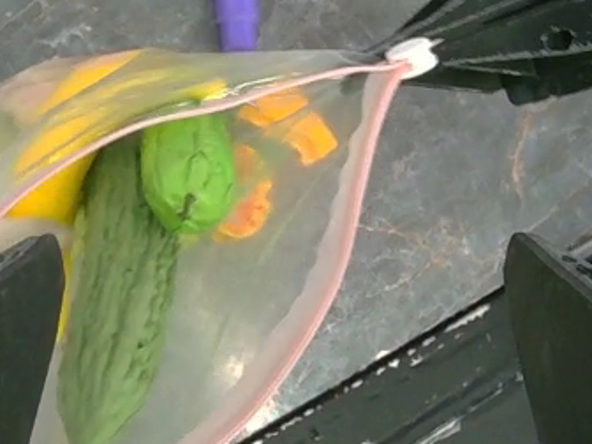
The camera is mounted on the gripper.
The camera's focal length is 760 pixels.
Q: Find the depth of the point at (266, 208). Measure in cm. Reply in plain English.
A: Looks like 29.7 cm.
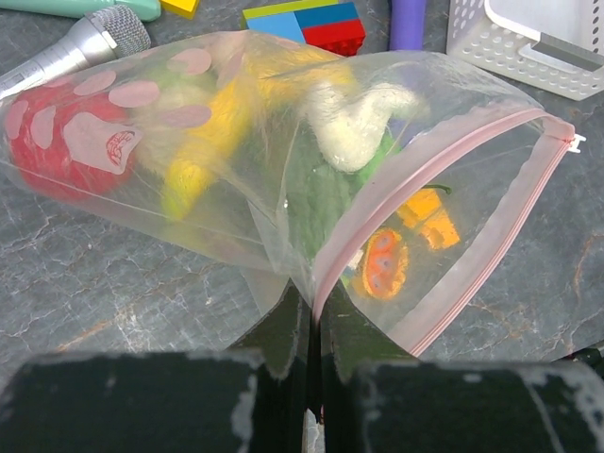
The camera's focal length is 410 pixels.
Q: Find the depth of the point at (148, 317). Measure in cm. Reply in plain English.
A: Looks like 34.3 cm.
